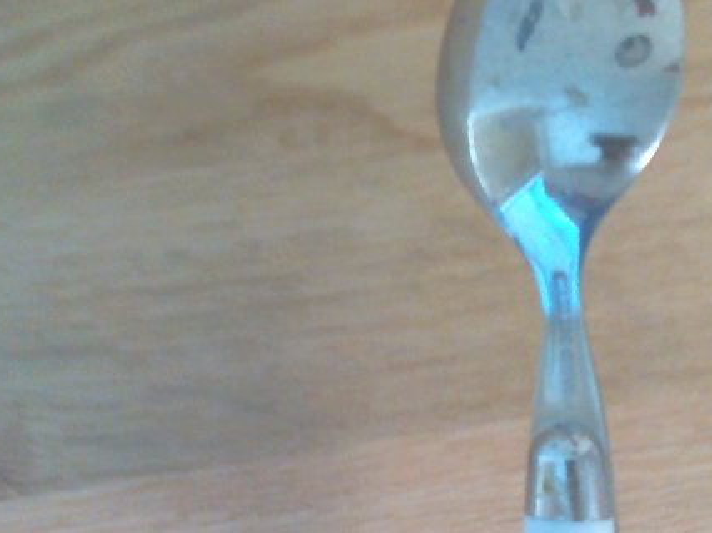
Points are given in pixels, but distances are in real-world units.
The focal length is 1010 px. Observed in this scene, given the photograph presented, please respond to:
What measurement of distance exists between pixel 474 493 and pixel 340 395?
0.031 m

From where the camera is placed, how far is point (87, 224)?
0.633 feet

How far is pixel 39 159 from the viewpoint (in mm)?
193

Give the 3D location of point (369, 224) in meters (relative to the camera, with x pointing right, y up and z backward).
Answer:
(0.003, 0.008, -0.192)

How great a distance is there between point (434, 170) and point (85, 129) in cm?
6.7

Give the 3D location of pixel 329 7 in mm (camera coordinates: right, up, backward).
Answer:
(-5, 49, -191)

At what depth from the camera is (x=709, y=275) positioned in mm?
192

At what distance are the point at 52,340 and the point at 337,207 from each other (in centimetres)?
6.0

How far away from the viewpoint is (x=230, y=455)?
0.634 feet

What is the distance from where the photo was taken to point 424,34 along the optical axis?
191mm

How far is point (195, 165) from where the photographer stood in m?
0.193

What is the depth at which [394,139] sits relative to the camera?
7.56 inches

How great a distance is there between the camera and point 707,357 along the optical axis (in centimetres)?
19.2

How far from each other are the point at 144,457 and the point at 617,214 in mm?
101

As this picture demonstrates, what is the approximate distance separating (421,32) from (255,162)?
0.040 m

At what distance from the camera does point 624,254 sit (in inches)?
7.57

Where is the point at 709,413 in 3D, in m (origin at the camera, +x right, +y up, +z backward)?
(0.067, -0.028, -0.193)

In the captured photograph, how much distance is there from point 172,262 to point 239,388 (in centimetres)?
2.7
